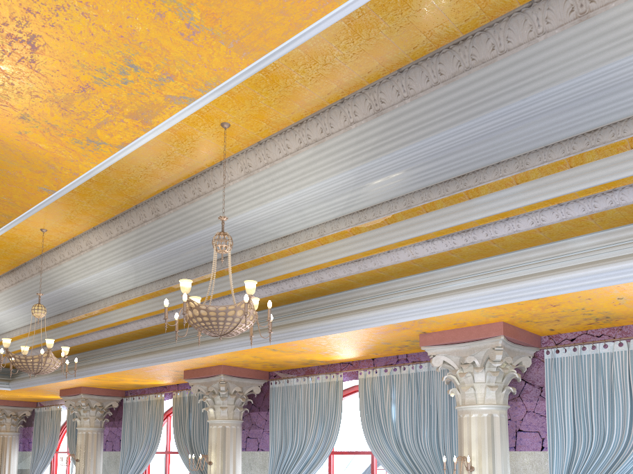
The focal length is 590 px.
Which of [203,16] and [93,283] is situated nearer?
[203,16]

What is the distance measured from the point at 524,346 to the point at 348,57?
12.7ft

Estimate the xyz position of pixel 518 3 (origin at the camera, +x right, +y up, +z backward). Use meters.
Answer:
(1.41, 1.57, -4.73)

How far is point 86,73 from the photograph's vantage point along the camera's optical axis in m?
2.50

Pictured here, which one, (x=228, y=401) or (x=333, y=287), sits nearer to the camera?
(x=333, y=287)

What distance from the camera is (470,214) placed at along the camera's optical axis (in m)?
5.60

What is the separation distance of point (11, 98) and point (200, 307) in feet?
9.19

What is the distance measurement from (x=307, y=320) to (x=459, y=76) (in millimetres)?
3448

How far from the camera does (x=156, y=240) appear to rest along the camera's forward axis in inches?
310

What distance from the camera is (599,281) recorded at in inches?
205

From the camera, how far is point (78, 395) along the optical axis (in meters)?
12.5

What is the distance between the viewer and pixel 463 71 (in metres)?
5.08

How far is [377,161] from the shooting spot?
18.9 feet

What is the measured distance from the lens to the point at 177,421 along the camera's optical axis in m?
11.4

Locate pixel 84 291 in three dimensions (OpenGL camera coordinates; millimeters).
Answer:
(-3767, -864, -9679)

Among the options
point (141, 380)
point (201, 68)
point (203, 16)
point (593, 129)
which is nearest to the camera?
point (203, 16)

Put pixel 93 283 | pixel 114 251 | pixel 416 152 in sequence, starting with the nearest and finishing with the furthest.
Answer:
pixel 416 152, pixel 114 251, pixel 93 283

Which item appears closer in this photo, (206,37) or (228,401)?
(206,37)

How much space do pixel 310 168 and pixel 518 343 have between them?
3.11 m

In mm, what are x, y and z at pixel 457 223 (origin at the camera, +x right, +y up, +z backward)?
(1290, 107, -5666)

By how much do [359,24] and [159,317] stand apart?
5552 mm

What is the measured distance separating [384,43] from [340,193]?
1.62 metres

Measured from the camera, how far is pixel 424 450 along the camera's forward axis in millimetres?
7615
